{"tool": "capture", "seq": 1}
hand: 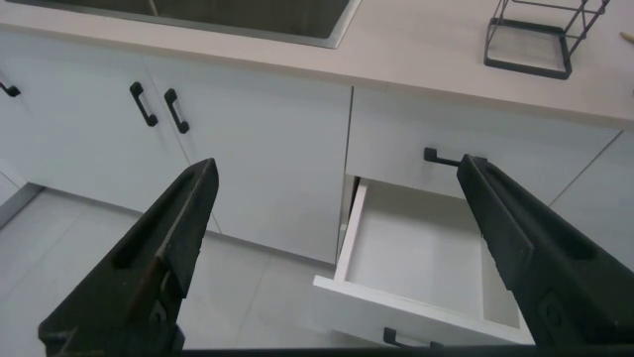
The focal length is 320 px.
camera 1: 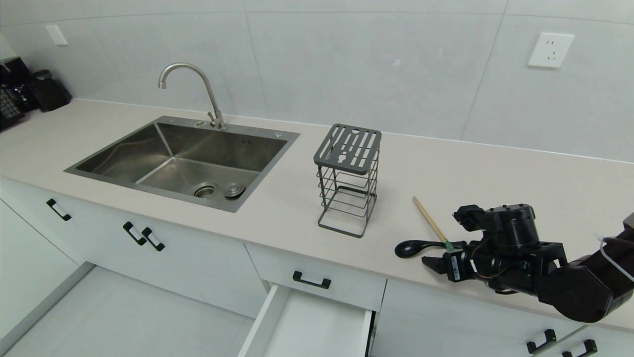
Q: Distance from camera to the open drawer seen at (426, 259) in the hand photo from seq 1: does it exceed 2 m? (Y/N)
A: N
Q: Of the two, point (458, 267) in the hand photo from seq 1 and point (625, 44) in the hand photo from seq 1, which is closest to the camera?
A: point (625, 44) in the hand photo from seq 1
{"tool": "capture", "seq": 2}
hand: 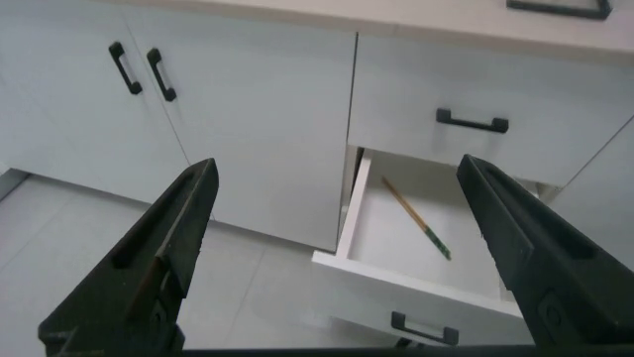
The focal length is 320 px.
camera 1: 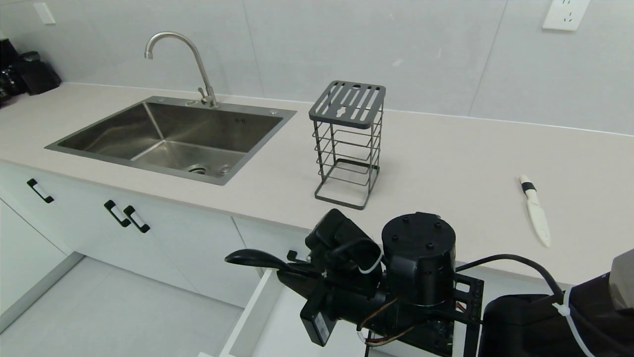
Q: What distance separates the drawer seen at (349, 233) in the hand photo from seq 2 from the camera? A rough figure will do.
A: 0.53 m
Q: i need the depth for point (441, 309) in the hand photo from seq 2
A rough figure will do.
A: 0.46 m
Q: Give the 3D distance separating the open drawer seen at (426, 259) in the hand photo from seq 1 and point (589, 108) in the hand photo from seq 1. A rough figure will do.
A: 0.43 m
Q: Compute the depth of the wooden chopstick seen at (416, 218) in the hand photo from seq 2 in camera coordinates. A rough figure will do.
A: 0.71 m
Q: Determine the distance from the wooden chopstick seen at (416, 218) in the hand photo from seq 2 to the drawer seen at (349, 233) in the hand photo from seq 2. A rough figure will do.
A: 0.25 m
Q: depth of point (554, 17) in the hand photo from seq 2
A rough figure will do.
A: 0.43 m
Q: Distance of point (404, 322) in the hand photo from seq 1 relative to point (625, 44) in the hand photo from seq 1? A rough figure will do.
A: 0.61 m
